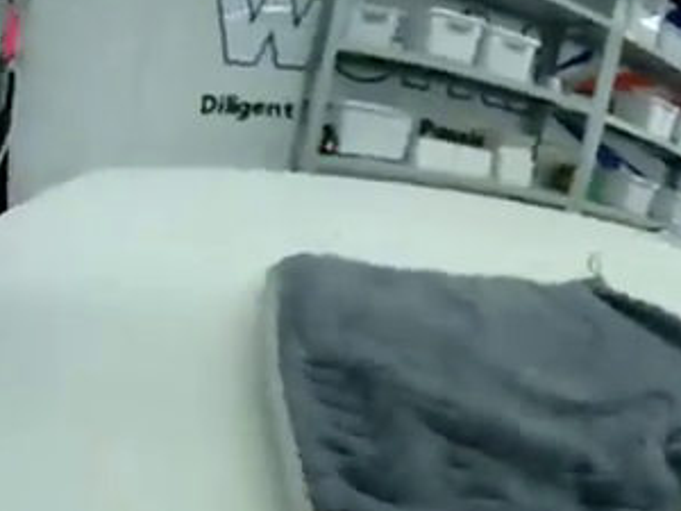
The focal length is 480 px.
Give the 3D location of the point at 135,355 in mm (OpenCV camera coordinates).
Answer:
(-117, 49, 249)

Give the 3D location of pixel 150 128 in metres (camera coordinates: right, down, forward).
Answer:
(-1.087, -0.749, 2.524)

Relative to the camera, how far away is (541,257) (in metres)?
0.62

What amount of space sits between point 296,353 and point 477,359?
105mm

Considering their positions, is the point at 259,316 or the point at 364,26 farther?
the point at 364,26

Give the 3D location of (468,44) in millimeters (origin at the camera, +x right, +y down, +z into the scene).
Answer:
(552, -1052, 2140)

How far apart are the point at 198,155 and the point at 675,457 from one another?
9.013 feet

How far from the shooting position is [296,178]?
104.0 centimetres

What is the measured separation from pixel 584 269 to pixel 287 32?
2.44 m

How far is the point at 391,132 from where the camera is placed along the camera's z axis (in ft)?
8.17

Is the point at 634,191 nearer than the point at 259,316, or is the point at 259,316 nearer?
the point at 259,316

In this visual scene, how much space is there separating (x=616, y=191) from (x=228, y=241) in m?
3.09

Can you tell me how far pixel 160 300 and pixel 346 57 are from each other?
259.1 cm

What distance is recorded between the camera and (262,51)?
8.393 ft

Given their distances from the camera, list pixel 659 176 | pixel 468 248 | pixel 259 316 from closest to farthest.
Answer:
pixel 259 316, pixel 468 248, pixel 659 176

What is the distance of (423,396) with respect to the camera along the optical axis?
206 mm

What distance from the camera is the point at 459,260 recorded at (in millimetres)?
527

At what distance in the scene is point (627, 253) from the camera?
0.83 m

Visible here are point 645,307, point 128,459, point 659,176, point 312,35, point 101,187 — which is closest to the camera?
point 128,459

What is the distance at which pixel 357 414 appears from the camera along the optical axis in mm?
194

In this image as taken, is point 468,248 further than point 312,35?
No

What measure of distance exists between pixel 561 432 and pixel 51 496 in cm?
22.1

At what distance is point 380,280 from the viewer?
370 mm
